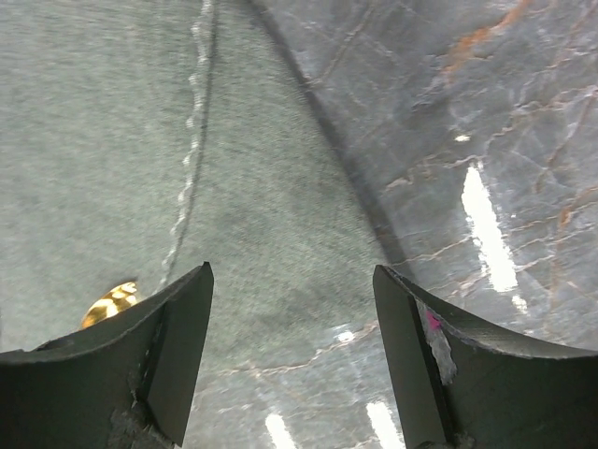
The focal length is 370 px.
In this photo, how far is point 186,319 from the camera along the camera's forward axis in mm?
114

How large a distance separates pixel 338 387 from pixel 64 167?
0.230m

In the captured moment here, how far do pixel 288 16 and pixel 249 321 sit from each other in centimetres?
17.3

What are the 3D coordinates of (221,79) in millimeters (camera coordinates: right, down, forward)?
(-40, -77, 193)

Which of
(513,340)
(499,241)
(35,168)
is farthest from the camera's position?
(35,168)

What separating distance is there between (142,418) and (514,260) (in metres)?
0.170

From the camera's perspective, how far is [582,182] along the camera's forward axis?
158 mm

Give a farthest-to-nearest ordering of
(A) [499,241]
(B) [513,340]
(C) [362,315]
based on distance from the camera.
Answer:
(C) [362,315] → (A) [499,241] → (B) [513,340]

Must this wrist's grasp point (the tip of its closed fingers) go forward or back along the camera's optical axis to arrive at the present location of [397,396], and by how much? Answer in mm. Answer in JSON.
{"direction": "back", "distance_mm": 31}

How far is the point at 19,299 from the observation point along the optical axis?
0.297 m

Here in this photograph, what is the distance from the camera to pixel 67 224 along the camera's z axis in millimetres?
256

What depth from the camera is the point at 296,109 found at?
0.610ft

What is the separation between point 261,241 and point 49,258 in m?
0.177

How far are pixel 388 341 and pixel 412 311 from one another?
0.032 metres

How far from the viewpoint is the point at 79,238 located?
257 millimetres

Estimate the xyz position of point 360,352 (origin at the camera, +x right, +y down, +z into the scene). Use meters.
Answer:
(0.037, 0.075, 0.214)

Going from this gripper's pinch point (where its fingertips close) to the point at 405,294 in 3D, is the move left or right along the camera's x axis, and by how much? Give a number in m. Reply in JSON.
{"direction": "right", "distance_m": 0.034}

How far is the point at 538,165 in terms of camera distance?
0.527 ft

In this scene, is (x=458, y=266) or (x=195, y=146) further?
(x=195, y=146)

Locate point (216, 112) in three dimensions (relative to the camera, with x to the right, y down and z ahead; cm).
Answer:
(-4.4, -6.2, 20.0)

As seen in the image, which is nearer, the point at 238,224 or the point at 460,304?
the point at 460,304

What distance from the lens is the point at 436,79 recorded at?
0.536 feet

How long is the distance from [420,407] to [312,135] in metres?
0.134

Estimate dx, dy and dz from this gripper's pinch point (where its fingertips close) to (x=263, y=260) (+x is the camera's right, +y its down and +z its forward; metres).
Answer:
(-0.018, 0.000, 0.068)

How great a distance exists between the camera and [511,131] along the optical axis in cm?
16.0

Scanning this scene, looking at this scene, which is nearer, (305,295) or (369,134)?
(369,134)

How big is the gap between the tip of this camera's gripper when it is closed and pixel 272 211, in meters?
0.065
